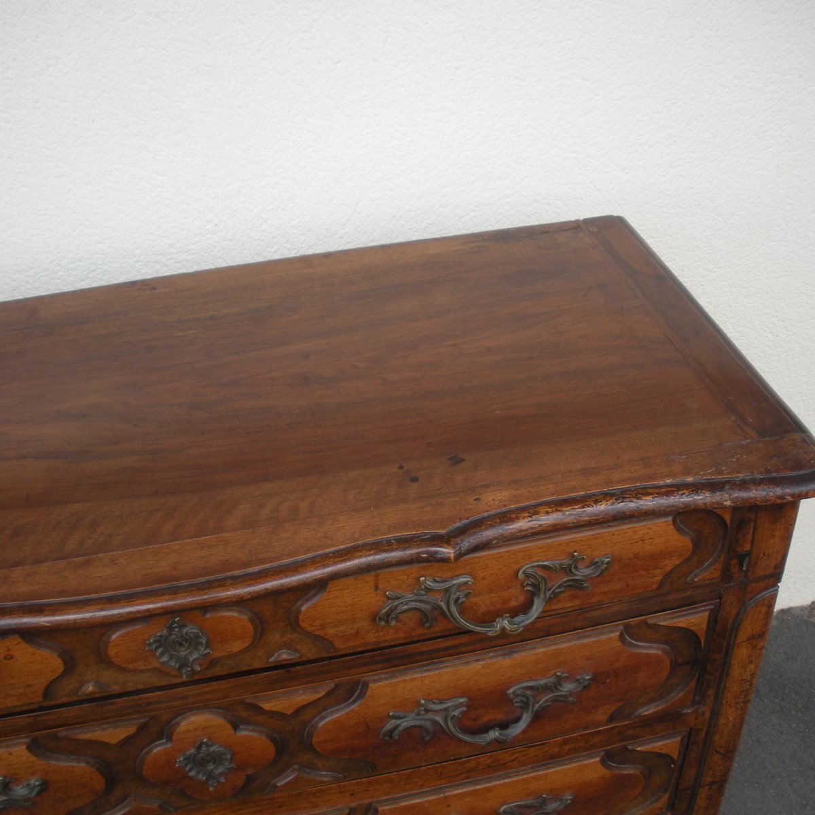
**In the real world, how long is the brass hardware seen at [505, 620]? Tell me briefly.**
7.9 inches end to end.

